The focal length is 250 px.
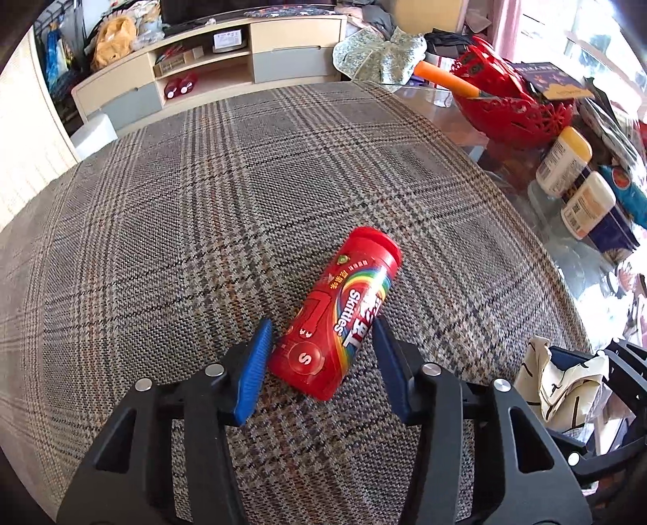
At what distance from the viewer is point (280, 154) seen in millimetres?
208

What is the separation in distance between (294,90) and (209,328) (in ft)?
1.066

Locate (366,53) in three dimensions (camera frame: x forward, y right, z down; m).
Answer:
(0.999, 0.232, -1.129)

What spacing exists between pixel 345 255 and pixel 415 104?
0.312m

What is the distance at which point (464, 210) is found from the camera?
0.188 meters

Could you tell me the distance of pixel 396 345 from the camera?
0.092 metres

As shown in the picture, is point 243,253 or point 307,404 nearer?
point 307,404

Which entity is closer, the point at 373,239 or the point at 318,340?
the point at 318,340

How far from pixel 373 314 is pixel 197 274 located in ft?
0.363

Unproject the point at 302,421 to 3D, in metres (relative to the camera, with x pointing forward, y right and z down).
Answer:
(0.107, -0.011, 0.082)

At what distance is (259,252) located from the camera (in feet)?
0.512

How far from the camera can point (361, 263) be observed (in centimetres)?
12.4

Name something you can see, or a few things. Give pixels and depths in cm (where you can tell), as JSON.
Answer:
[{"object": "low TV cabinet", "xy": [243, 53], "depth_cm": 87.1}, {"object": "red openwork basket", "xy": [518, 109]}, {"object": "plaid tablecloth", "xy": [194, 202], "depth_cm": 17.6}, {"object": "paper", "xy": [562, 380]}]

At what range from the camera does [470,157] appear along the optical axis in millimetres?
224

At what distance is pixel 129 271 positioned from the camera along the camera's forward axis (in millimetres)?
142

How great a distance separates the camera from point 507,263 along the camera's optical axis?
0.163 metres

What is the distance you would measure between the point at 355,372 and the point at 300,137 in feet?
0.695

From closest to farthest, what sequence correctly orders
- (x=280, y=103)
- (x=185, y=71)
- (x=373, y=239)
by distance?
(x=373, y=239), (x=280, y=103), (x=185, y=71)
